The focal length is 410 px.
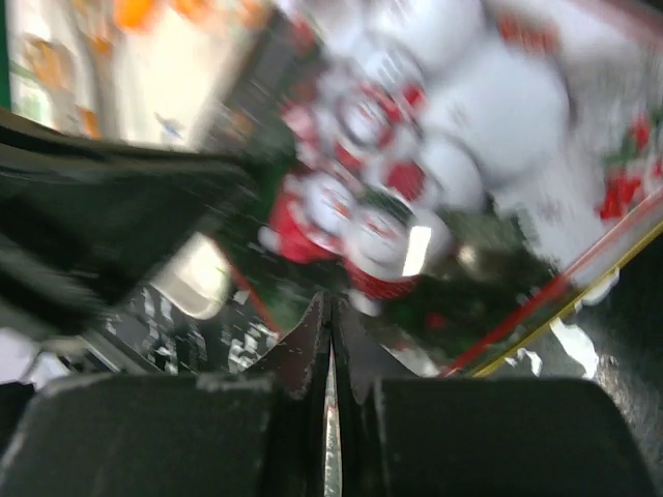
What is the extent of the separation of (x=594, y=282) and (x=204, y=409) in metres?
0.117

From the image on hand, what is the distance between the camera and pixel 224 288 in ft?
1.028

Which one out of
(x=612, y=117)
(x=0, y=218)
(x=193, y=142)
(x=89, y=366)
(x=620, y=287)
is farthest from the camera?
(x=89, y=366)

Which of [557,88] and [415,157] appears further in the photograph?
[415,157]

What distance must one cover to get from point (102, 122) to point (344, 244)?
349mm

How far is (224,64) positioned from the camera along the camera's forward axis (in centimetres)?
27.7

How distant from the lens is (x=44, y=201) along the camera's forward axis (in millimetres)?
144

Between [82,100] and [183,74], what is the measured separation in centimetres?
17.2

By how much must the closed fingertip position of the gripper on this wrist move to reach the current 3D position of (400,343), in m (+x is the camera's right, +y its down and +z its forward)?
(0.026, 0.014, 0.001)

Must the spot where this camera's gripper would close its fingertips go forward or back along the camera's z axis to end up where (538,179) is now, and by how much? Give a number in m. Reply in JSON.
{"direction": "back", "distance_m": 0.032}

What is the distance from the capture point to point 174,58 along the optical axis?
0.308 m

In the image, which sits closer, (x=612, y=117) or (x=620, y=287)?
(x=612, y=117)

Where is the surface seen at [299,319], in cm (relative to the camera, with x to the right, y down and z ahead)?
(-1.0, 1.9, 11.5)

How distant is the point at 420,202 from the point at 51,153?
143mm

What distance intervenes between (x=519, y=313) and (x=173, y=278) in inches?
12.17

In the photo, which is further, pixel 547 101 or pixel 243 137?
pixel 243 137

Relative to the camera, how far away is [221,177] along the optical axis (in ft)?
0.555

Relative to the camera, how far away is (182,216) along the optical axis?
0.556 feet

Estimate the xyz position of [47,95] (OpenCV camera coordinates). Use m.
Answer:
(-0.338, -0.184, 0.470)

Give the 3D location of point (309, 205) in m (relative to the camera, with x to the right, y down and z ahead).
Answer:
(-0.011, -0.020, 0.170)

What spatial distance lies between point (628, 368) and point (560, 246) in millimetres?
87

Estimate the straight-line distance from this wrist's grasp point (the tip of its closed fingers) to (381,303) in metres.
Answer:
0.020

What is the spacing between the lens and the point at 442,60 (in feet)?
0.429

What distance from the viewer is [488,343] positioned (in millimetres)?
131

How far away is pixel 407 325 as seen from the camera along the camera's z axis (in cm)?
14.8

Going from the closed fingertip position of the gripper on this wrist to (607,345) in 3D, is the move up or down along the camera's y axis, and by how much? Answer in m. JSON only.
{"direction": "down", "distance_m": 0.019}

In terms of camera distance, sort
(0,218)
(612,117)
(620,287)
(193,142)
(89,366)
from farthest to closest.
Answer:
(89,366), (193,142), (620,287), (0,218), (612,117)
